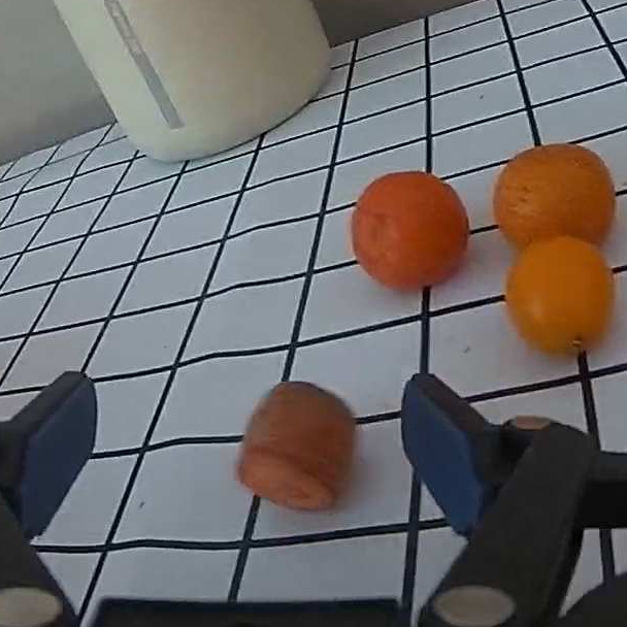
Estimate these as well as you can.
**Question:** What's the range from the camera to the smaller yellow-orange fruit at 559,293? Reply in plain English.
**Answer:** Its depth is about 18.7 centimetres.

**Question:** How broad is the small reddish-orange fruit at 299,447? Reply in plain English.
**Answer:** Something like 3.0 centimetres.

